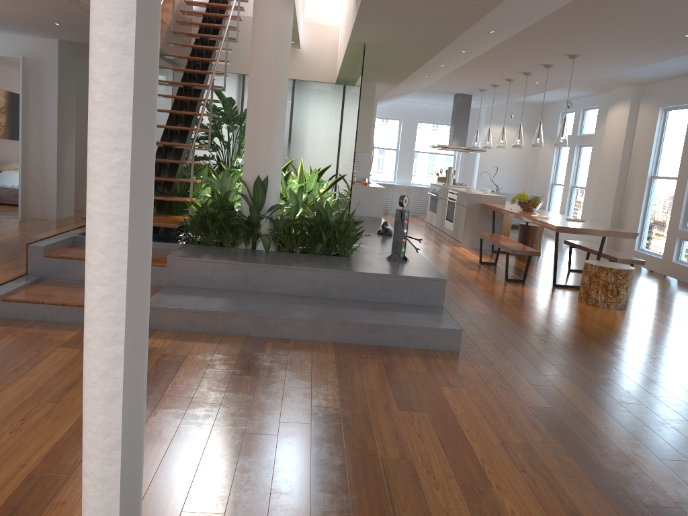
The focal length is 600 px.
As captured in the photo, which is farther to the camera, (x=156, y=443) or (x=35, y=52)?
(x=35, y=52)

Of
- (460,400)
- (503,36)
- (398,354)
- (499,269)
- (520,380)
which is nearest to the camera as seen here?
(460,400)

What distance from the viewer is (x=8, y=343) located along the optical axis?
3364 mm

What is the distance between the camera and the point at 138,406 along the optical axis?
1.11 meters

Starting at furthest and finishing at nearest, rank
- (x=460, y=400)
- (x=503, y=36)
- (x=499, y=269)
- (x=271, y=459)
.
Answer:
(x=499, y=269), (x=503, y=36), (x=460, y=400), (x=271, y=459)

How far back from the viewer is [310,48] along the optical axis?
29.1ft

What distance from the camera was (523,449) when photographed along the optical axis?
2671 mm

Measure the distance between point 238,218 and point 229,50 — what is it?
310 centimetres

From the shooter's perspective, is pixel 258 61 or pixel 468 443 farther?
pixel 258 61

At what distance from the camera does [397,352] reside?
3851 millimetres

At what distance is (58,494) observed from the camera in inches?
79.6

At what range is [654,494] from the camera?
2388 mm

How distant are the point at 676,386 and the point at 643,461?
1.27 metres

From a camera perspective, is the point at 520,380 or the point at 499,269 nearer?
the point at 520,380

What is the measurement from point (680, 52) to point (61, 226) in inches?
288

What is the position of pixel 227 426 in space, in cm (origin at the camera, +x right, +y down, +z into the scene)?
(-51, 74, 262)

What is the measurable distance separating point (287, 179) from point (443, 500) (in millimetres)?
4218

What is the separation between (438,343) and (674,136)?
653cm

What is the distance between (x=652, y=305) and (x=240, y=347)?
4.51 meters

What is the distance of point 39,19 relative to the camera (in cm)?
637

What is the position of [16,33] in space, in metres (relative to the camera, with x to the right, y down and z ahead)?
(-4.13, -2.83, 7.51)

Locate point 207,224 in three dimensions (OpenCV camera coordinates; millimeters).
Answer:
(-1140, -277, 4968)

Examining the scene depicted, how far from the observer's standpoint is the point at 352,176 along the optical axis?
5747 millimetres
